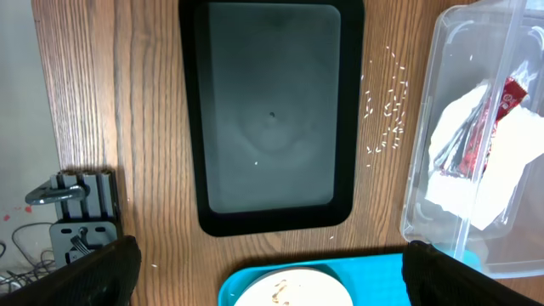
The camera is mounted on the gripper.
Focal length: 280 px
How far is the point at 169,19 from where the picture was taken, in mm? 292mm
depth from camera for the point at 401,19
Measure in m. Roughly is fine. 0.33m
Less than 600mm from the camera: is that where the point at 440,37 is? Yes
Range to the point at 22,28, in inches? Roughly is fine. 33in
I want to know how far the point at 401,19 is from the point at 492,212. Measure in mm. 298mm
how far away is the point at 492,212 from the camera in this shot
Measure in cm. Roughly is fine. 39cm
